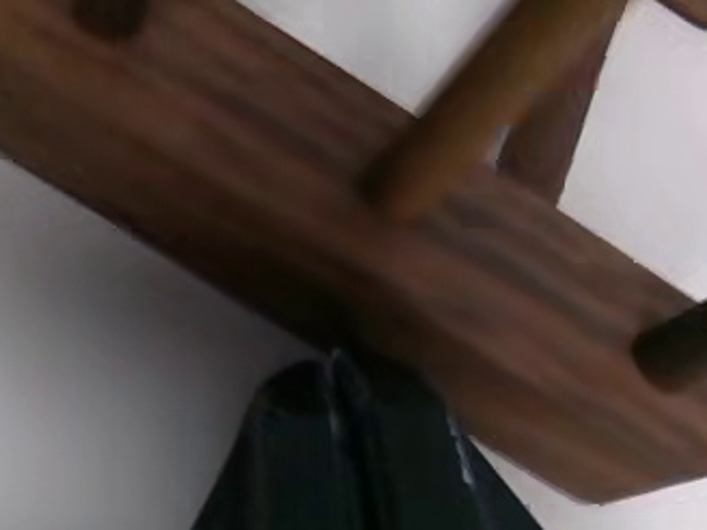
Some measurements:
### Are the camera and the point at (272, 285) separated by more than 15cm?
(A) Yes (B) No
B

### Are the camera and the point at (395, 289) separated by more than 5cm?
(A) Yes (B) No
A

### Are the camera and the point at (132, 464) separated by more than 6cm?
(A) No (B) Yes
B

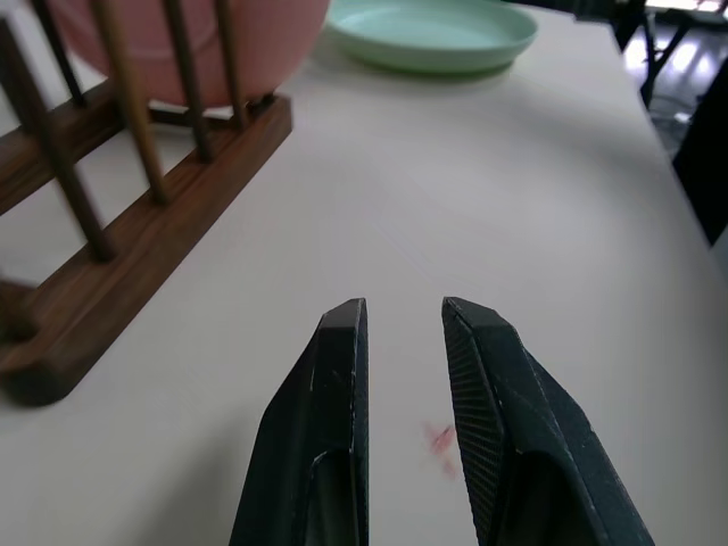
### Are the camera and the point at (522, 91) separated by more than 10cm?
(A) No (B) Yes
B

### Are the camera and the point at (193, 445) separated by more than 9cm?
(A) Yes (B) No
A

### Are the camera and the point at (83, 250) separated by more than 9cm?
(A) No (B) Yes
B

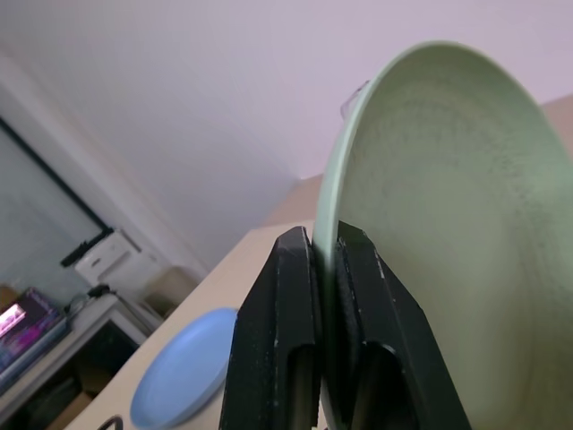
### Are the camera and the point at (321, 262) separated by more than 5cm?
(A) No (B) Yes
B

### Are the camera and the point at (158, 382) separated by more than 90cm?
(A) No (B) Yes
A

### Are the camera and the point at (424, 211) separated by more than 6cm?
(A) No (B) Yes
B

